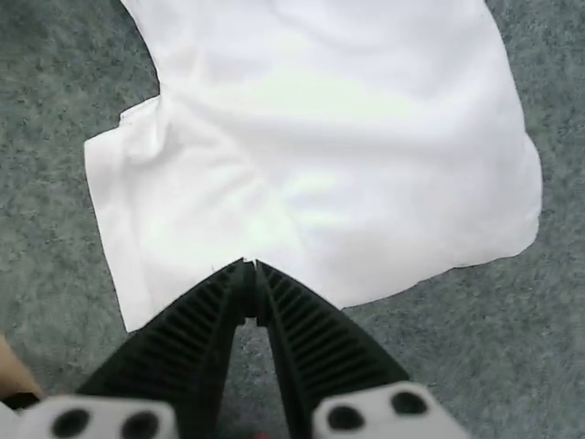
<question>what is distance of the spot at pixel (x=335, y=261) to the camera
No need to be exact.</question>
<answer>about 23 centimeters</answer>
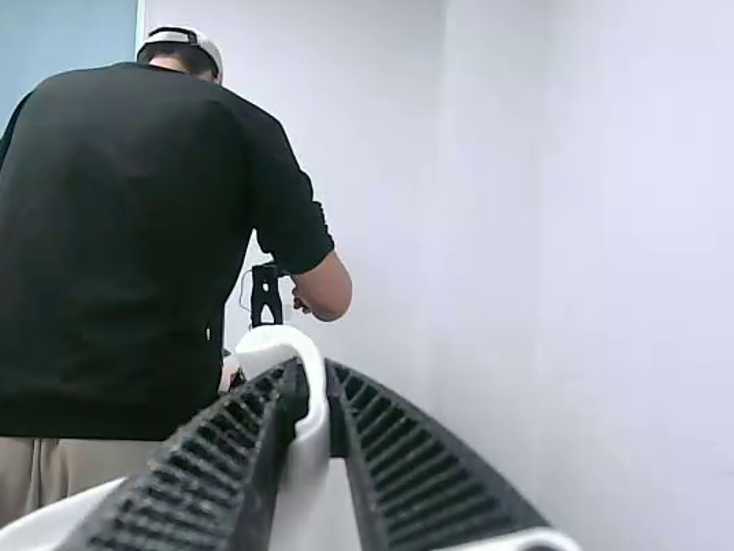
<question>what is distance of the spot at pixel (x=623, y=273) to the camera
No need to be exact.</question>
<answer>about 80 centimeters</answer>
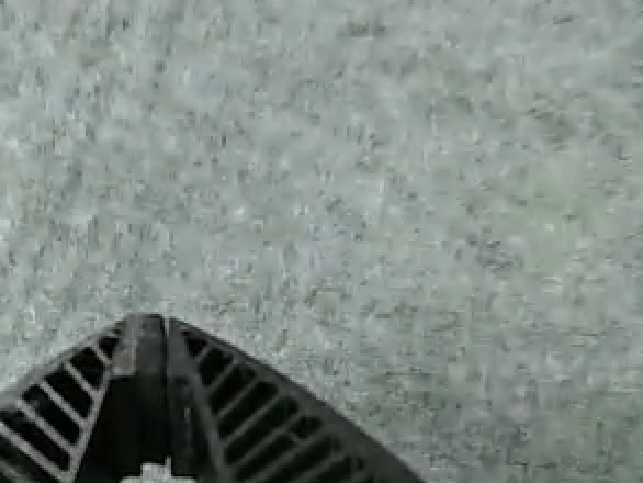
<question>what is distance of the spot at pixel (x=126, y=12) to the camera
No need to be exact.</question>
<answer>about 22 centimeters</answer>
